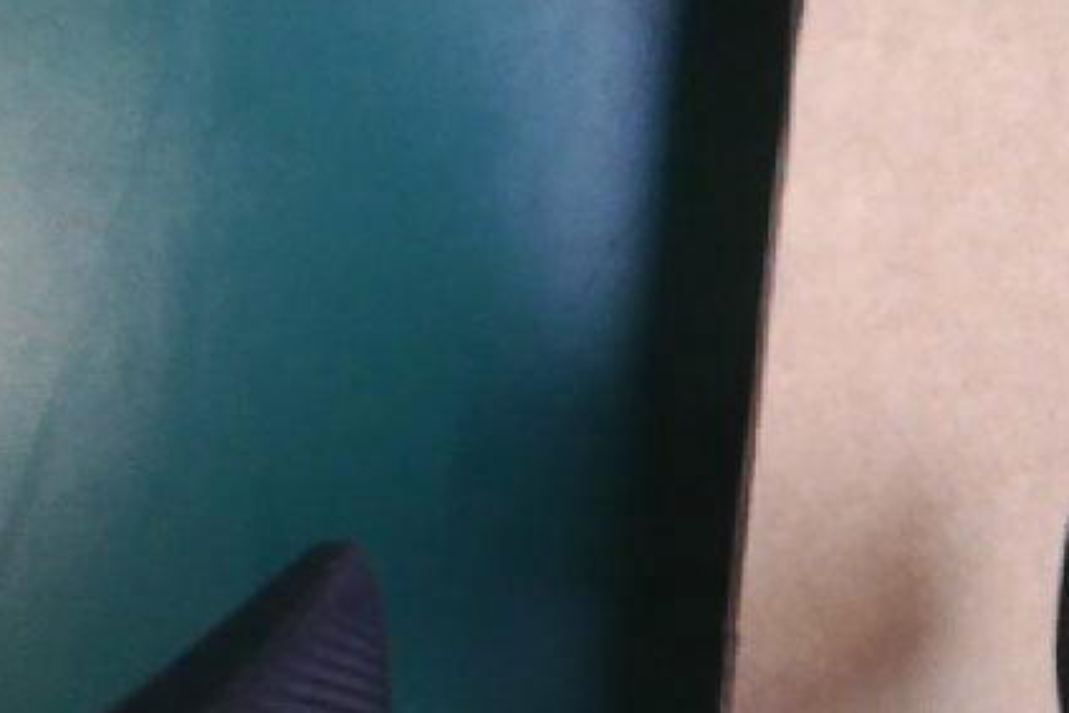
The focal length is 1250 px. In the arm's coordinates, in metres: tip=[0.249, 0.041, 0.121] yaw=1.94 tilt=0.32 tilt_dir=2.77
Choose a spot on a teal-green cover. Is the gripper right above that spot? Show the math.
Teal-green cover: pixel (289, 127)
Spot straight below the gripper: (640, 493)
Gap right in the image ≈ -0.040 m
Gap up in the image ≈ 0.049 m
Image right, in the arm's axes = (cos(yaw), sin(yaw)) = (cos(1.94), sin(1.94)) = (-0.361, 0.933)
Image up, in the arm's axes = (-sin(yaw), cos(yaw)) = (-0.933, -0.361)
Move = gap right × image right + gap up × image up = -0.040 × (-0.361, 0.933) + 0.049 × (-0.933, -0.361) = (-0.031, -0.055) m
New position = tip + move = (0.249, 0.041) + (-0.031, -0.055) = (0.218, -0.014) m
Length of the move = √((-0.031)² + (-0.055)²) = 0.063 m
Lined up (within 0.02 m)? 0.063 ≥ 0.02, so no
